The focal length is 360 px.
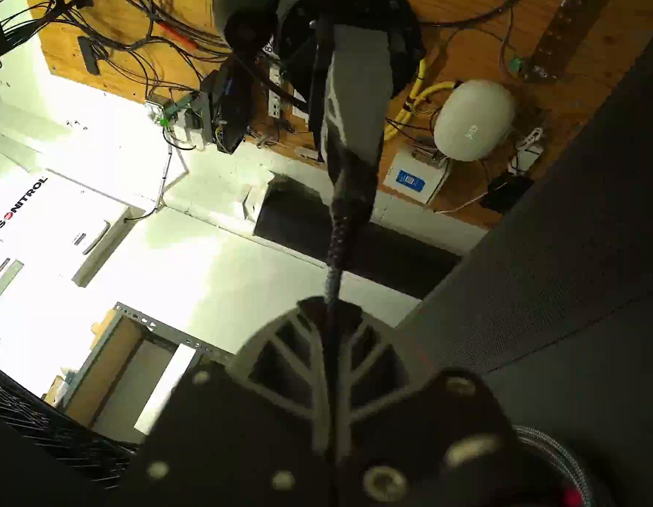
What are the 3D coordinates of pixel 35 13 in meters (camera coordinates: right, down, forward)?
(-1.188, -0.937, 1.126)

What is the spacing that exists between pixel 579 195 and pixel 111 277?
6.389 ft

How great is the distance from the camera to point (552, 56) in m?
0.87

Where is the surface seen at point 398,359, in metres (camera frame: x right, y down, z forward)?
(0.018, 0.026, 0.089)

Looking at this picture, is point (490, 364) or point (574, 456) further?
point (490, 364)

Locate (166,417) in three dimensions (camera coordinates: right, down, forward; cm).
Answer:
(-3.2, 3.3, 7.1)

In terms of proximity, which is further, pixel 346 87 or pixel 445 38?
pixel 445 38

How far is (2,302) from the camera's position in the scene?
1.54m

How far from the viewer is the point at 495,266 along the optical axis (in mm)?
324

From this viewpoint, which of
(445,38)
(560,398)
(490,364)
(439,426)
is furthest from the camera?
(445,38)

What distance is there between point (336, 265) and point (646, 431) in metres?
0.14

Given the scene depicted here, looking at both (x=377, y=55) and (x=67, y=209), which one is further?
(x=67, y=209)

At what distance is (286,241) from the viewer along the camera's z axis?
1754 mm

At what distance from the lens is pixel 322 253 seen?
1.74 m

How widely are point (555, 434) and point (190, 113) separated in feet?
5.31

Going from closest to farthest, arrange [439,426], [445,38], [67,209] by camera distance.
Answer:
[439,426] < [445,38] < [67,209]

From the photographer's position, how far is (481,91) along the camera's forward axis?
943 millimetres

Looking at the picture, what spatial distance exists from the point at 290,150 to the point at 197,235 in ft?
2.47

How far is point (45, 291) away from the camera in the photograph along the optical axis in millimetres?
1618

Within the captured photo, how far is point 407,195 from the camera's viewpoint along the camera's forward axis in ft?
4.67

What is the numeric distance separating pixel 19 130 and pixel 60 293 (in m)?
1.23

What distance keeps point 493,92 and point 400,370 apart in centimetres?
108.1

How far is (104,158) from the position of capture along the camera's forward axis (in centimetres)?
197.8
